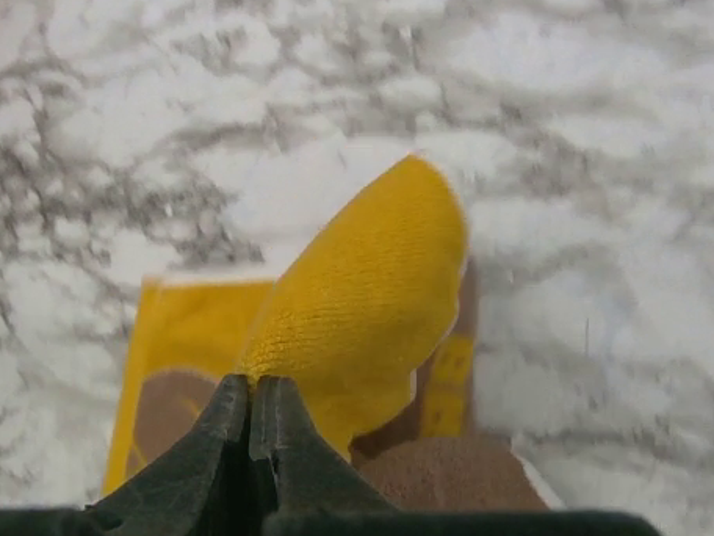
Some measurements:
> How far into the scene is pixel (647,143), counting from the camera? Reply in plain English.
Along the camera's viewing axis, pixel (647,143) is 0.403 metres out.
> From the camera's point of view, is pixel (666,182) or pixel (168,80) farther away? Reply in plain English.
Of pixel (168,80) and pixel (666,182), the one with the larger depth is pixel (168,80).
> Compared with pixel (426,52), is pixel (686,105) farther from the camera?
No
> How far does the camera sit from pixel (356,480)? Reply in plain English.
The picture puts pixel (356,480) at a depth of 0.087 metres.
> pixel (35,328) further than 0.8 metres from cam
No
> What's the straight distance from pixel (686,105) over to pixel (647,143)? Reply in plain English.
The actual distance between pixel (686,105) and pixel (647,143) is close to 0.031 metres.
